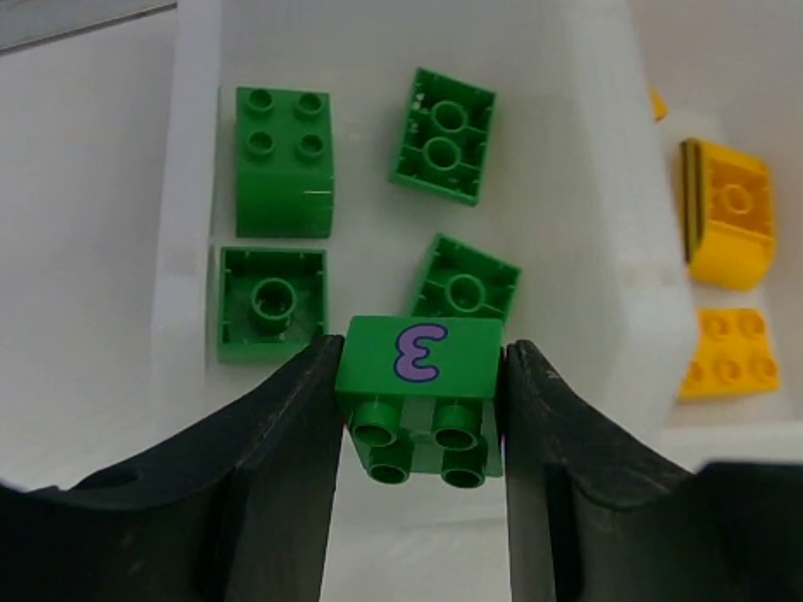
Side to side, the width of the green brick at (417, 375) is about 3.0 cm.
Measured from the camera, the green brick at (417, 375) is 12.5 cm away.
